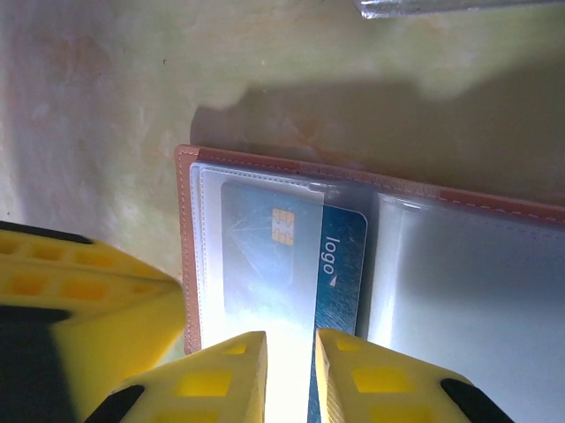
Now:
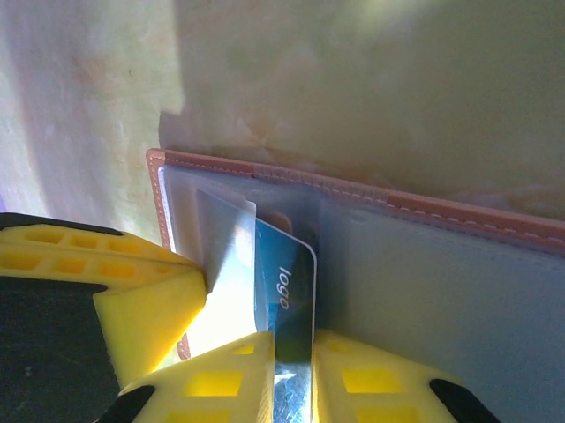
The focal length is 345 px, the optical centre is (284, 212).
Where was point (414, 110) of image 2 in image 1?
[466, 126]
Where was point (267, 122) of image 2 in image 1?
[317, 123]
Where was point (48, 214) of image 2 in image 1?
[19, 198]
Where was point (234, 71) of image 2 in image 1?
[289, 74]
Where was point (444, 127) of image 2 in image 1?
[491, 142]
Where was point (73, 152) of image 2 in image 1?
[70, 134]
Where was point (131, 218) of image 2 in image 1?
[136, 206]
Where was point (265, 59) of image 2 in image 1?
[325, 67]
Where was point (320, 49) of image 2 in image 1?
[383, 66]
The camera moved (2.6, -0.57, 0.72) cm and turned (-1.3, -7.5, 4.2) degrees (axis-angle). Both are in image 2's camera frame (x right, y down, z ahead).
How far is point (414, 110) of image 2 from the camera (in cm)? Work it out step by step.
Match in image 1: (466, 126)
Lens distortion: small
Corrected for the turn = (466, 126) rotated by (1.3, 7.5, -4.2) degrees = (522, 94)
Parallax in x = 522 - 414 = 108 px
Pixels from centre = 522 - 284 = 238 px
Depth = (focal length * move right - pixels from centre * move ahead) / parallax = (345 * 2.6 - 238 * 0.72) / 108 = (897 - 171.36) / 108 = 725.64 / 108 = 6.7 cm
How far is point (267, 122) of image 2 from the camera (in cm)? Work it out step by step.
Match in image 1: (317, 123)
Lens distortion: small
Corrected for the turn = (317, 123) rotated by (1.3, 7.5, -4.2) degrees = (357, 109)
Parallax in x = 357 - 267 = 90 px
Pixels from centre = 357 - 284 = 73 px
Depth = (focal length * move right - pixels from centre * move ahead) / parallax = (345 * 2.6 - 73 * 0.72) / 90 = (897 - 52.56) / 90 = 844.44 / 90 = 9.4 cm
